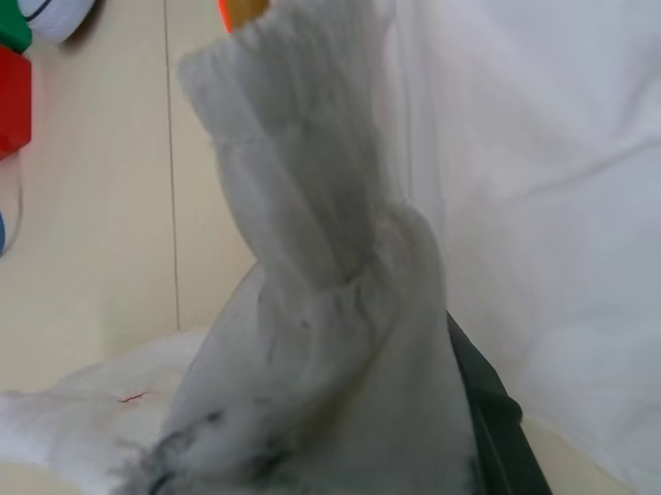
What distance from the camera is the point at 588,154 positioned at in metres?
0.16

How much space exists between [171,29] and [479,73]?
0.25 metres

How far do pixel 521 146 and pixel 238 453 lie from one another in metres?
0.17

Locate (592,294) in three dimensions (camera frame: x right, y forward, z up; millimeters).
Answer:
(105, 161, -18)

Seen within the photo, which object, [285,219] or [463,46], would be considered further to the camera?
[463,46]

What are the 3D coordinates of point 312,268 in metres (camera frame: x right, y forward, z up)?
(-0.003, 0.072, -0.003)

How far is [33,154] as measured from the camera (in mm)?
400

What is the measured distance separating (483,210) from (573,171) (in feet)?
0.13

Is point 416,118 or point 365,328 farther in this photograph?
point 416,118

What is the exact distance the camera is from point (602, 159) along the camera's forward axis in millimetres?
161

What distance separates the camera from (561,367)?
0.17 m

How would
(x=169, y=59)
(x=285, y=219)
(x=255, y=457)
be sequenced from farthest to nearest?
1. (x=169, y=59)
2. (x=285, y=219)
3. (x=255, y=457)

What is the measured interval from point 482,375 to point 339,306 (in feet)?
0.09

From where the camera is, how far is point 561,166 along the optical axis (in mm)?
167

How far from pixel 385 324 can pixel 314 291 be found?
0.01m

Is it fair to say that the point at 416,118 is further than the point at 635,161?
Yes

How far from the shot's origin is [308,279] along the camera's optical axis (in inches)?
2.82

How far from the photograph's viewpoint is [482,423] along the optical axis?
0.06m

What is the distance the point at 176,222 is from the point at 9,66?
0.29 m

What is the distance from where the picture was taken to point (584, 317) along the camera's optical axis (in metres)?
0.16

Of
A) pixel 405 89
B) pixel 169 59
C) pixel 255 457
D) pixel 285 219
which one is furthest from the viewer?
pixel 169 59

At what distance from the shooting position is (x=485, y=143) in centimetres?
18.5

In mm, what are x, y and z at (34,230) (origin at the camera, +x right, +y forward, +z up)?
(-282, 383, 19)
